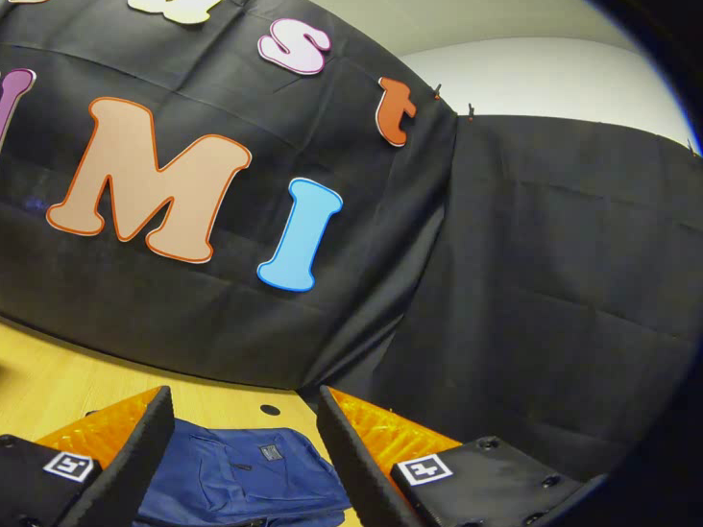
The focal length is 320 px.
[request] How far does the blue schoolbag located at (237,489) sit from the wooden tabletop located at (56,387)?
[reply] 39.3 cm
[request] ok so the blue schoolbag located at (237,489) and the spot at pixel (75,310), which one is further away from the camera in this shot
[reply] The spot at pixel (75,310)
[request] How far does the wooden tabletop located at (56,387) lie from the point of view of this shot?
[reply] 31.8 cm
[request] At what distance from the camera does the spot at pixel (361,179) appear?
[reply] 90.6 cm
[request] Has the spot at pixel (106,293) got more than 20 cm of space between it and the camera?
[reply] Yes
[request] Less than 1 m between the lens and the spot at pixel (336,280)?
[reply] Yes
